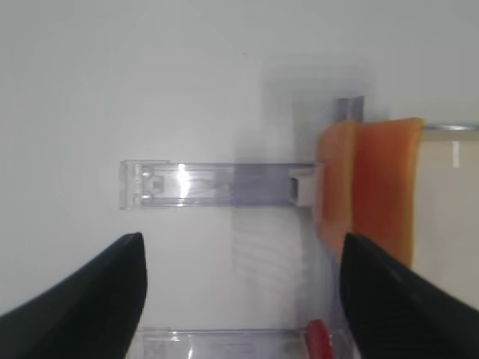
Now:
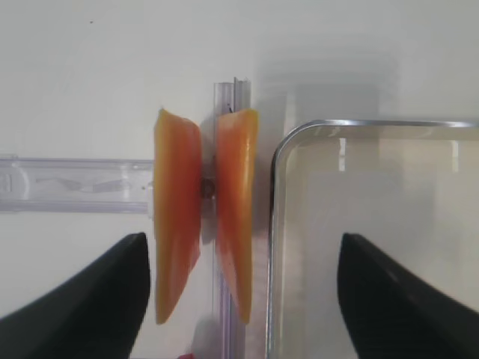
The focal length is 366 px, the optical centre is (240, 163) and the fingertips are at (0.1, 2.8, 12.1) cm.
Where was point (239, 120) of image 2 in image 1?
[402, 125]
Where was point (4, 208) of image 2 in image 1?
[156, 205]
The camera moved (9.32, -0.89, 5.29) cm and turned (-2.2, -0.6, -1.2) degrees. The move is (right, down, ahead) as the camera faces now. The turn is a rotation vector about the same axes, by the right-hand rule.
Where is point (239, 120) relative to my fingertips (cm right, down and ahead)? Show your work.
Same point in image 1: (402, 125)
Lens distortion: small
With the camera's turn undone = (402, 125) rotated by (2.2, 0.6, 1.2) degrees = (408, 114)
Shift in x = 408 - 239 = 169 px
Pixels from centre = 408 - 240 = 168 px
Depth = (focal length * move right - pixels from centre * move ahead) / shift = (366 * 9.32 - 168 * 5.29) / 169 = (3411.12 - 888.72) / 169 = 2522.4 / 169 = 14.9 cm
Right of the camera = (x - centre x) * depth / focal length = (239 - 240) * 14.9 / 366 = 0.0 cm
Down from the camera = (y - centre y) * depth / focal length = (120 - 163) * 14.9 / 366 = -1.8 cm
Offset = (right, down, depth) - fingertips = (0.0, -1.8, 14.9) - (0.1, 2.8, 12.1) = (-0.1, -4.6, 2.8) cm
If I closed now, would that point be between the fingertips? no
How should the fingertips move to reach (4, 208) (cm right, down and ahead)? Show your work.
Same point in image 1: (156, 205)
Lens distortion: small
With the camera's turn undone = (156, 205) rotated by (2.2, 0.6, 1.2) degrees = (160, 189)
Shift in x = 160 - 4 = 156 px
Pixels from centre = 160 - 240 = -80 px
Depth = (focal length * move right - pixels from centre * move ahead) / shift = (366 * 9.32 - (-80) * 5.29) / 156 = (3411.12 - (-423.2)) / 156 = 3834.32 / 156 = 24.6 cm
Right of the camera ≈ -15.7 cm
Down from the camera ≈ 3.0 cm
Offset = (right, down, depth) - fingertips = (-15.7, 3.0, 24.6) - (0.1, 2.8, 12.1) = (-15.8, 0.2, 12.5) cm
If I closed now, would that point be between the fingertips? no
